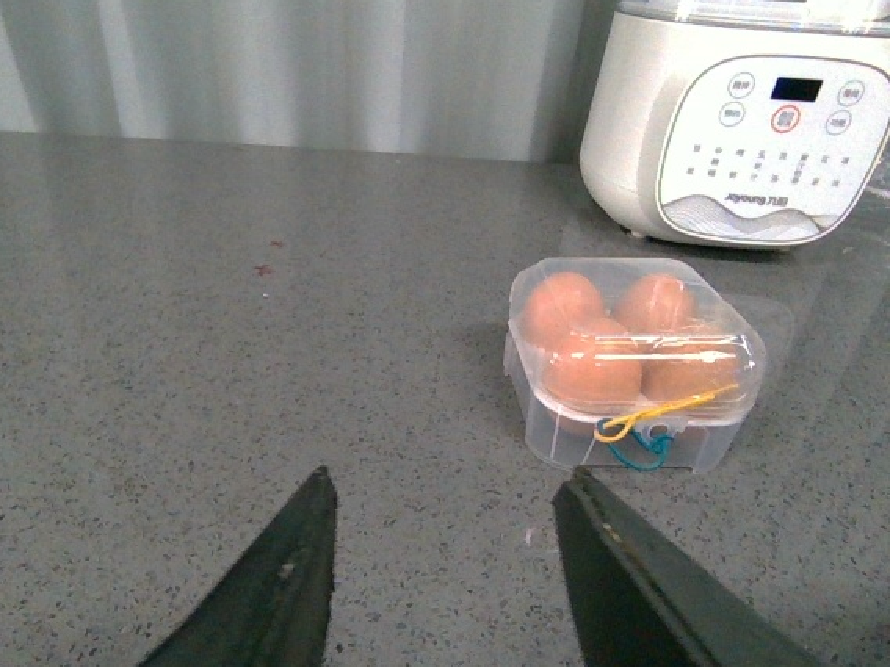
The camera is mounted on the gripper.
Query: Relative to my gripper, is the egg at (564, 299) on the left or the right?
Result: Right.
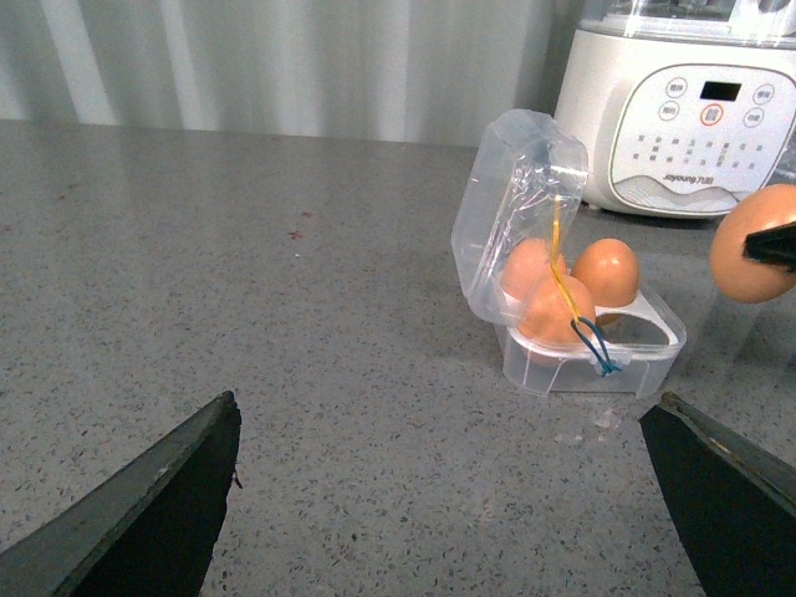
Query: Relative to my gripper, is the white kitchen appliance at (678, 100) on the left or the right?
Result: Right.
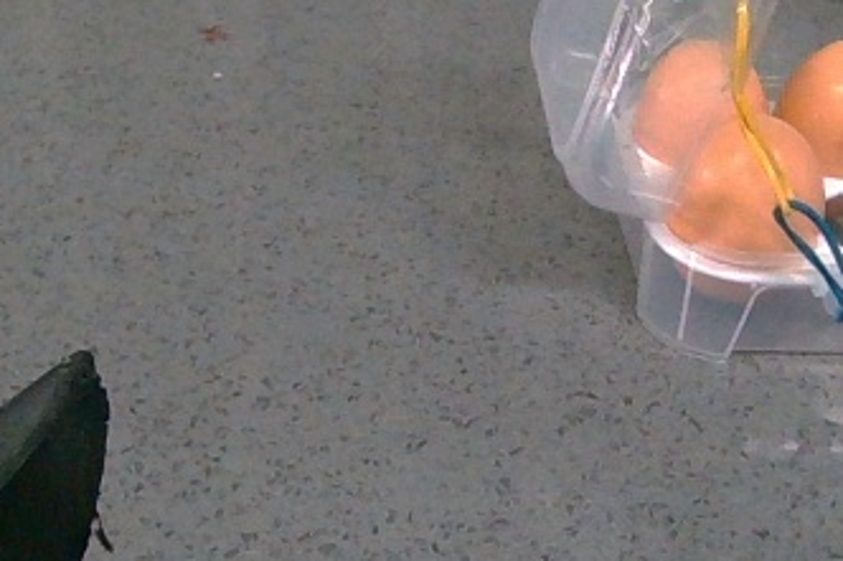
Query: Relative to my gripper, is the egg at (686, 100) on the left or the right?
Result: Right.
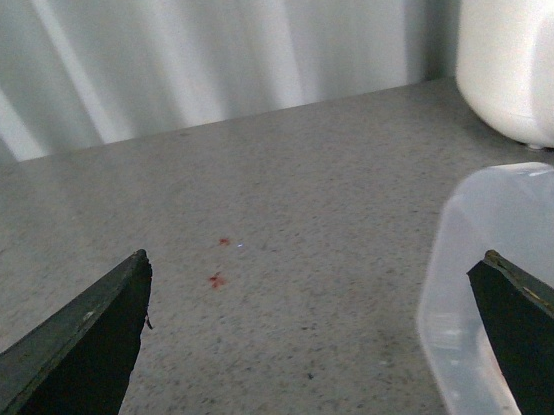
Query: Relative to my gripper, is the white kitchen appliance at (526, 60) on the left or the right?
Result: Right.
